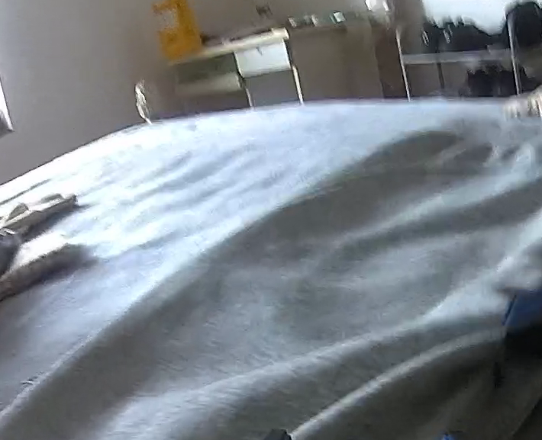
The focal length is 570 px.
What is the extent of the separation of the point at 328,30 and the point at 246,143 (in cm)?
127.2

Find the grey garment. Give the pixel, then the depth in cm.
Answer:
[329, 277], 31.7 cm

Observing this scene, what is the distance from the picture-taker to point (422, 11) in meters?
1.94

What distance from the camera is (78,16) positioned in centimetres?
222.8

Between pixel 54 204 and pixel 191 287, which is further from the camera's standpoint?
pixel 54 204

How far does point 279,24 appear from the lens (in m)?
2.12

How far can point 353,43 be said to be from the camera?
206.2cm

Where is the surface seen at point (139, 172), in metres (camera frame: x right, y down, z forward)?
(-0.217, -0.081, 0.923)

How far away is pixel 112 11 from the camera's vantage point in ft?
7.54

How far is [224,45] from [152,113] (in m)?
0.48

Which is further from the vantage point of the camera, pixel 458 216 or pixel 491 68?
pixel 491 68

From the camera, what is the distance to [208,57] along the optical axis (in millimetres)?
2235

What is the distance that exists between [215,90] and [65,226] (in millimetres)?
1642

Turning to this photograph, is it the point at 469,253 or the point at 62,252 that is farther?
the point at 62,252

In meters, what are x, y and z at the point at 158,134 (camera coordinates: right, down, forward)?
(-0.278, -0.213, 1.377)

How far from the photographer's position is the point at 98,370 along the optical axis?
10.83 inches

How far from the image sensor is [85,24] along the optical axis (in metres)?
2.25

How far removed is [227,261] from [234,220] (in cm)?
20.7
